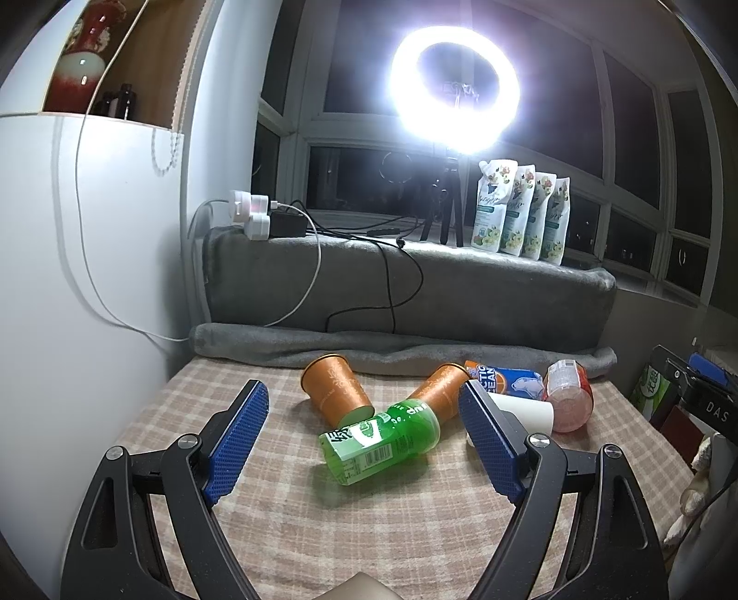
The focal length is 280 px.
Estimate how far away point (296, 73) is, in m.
0.862
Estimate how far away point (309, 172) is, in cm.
111.5
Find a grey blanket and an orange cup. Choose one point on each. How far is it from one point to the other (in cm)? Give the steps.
Grey blanket: at (372, 353), depth ≈ 44.5 cm
Orange cup: at (334, 390), depth ≈ 31.8 cm
Gap across the image ≈ 5.4 cm
Depth gap = 44.5 - 31.8 = 12.7 cm
Straight-line distance = √(gap across the image² + depth gap²) = √(5.4² + 12.7²) = 13.8 cm
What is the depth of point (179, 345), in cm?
45.5
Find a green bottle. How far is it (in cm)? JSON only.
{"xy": [357, 451], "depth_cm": 23.7}
